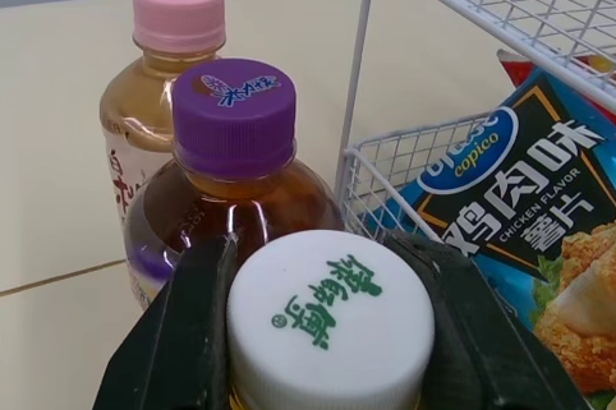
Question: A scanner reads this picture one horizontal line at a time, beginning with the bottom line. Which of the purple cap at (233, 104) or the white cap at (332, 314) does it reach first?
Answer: The white cap

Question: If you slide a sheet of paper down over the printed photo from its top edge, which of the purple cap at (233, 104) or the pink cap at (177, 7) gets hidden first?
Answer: The pink cap

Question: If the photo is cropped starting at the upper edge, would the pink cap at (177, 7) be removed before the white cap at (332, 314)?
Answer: Yes

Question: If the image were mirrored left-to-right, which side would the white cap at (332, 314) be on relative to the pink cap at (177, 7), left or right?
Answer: Left

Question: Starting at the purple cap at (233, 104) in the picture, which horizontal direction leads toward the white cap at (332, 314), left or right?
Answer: Right

